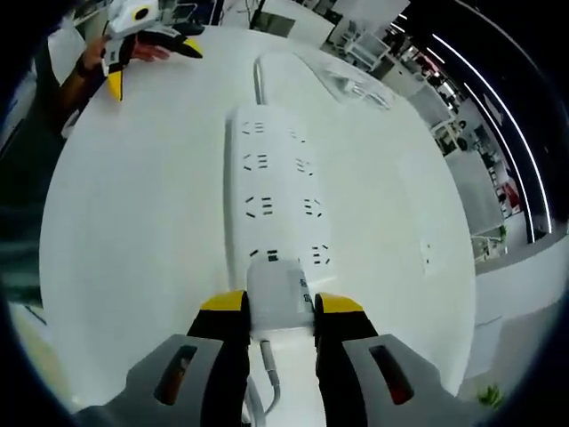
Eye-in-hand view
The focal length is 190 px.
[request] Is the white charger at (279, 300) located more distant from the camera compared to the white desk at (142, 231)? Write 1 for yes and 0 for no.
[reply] 0
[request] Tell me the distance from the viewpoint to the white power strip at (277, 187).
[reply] 17.0 centimetres
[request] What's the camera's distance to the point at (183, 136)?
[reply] 18.1 centimetres
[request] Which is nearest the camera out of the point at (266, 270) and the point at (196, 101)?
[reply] the point at (266, 270)
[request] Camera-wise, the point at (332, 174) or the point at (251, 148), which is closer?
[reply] the point at (251, 148)
